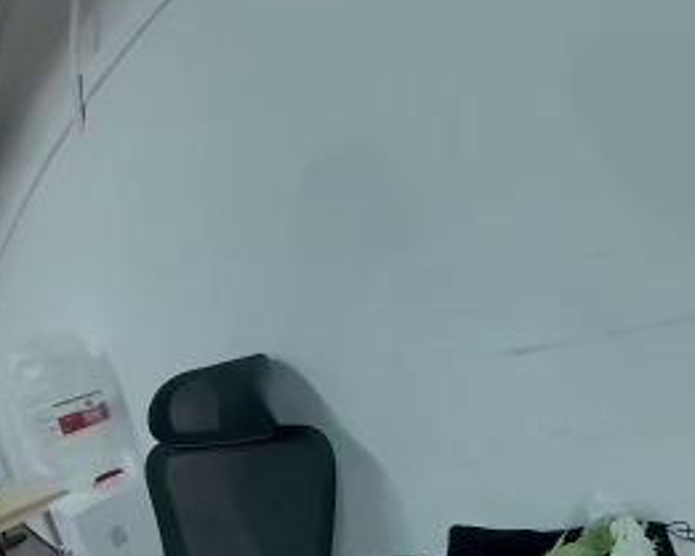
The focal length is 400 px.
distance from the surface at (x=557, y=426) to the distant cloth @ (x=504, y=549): 20.2 centimeters
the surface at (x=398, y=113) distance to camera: 65.1 centimeters
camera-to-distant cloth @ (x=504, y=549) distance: 46.9 centimeters
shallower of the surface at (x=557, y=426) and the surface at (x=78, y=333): the surface at (x=557, y=426)
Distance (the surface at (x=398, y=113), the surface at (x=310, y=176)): 19.7 centimeters
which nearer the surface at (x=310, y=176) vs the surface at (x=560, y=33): the surface at (x=560, y=33)
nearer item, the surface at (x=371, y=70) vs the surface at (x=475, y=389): the surface at (x=475, y=389)
